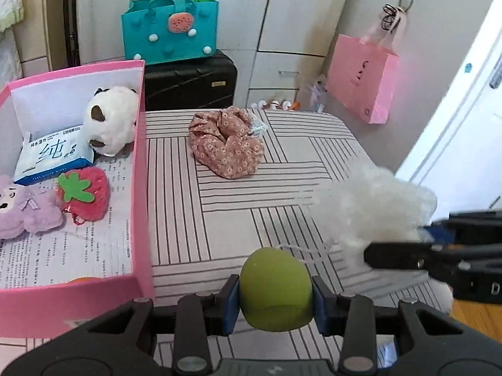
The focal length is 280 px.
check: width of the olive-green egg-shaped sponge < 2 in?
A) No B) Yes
B
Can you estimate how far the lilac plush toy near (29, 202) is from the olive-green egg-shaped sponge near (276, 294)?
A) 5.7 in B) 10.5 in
B
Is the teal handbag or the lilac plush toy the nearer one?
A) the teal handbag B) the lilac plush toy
B
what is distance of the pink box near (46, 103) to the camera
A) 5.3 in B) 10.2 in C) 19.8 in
B
